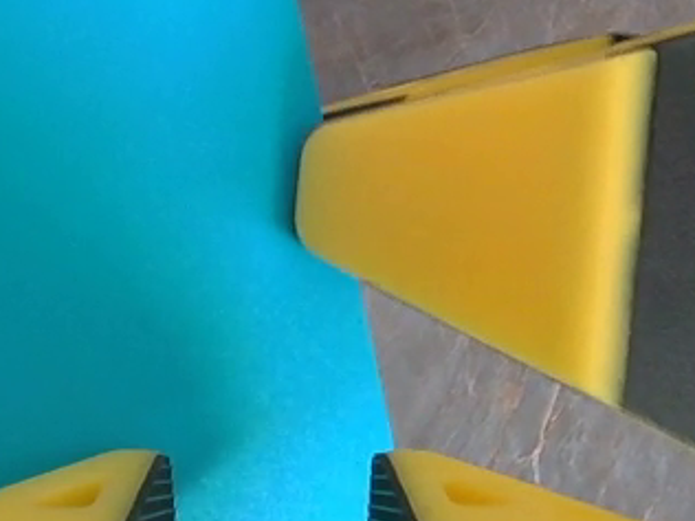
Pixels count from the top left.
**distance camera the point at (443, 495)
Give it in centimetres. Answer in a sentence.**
The point at (443, 495) sits 8.2 cm from the camera.

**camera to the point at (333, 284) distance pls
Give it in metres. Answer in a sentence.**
The point at (333, 284) has a depth from the camera of 0.115 m.

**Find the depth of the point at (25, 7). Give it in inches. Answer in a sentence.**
The range from the camera to the point at (25, 7) is 3.4 in.

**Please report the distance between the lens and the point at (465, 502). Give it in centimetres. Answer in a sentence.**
Relative to the camera, the point at (465, 502) sits at a depth of 8.2 cm.

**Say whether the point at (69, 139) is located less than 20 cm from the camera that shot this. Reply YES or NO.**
YES

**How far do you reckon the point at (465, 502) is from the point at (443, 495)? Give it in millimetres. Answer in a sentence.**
The Euclidean distance from the point at (465, 502) to the point at (443, 495) measures 2 mm.

